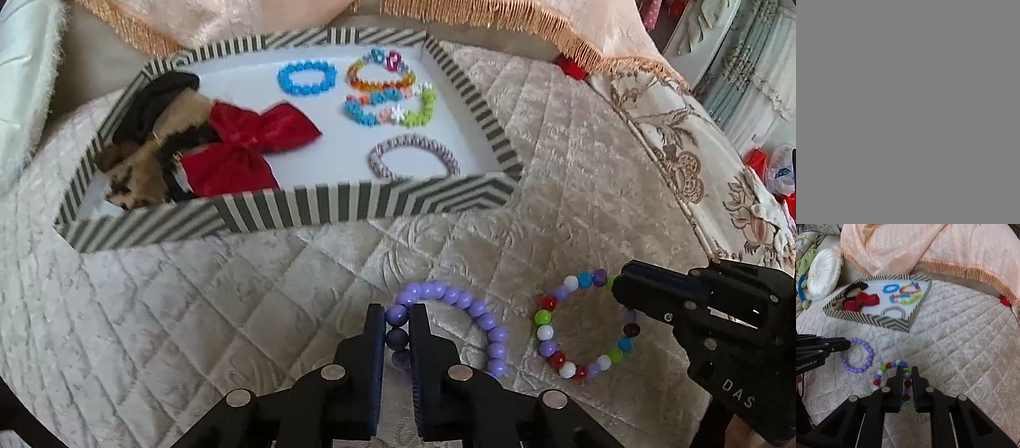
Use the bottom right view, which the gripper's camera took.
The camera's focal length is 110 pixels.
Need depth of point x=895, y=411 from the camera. approximately 0.061 m
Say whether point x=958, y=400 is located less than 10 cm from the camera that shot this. yes
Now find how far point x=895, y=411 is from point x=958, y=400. approximately 0.046 m
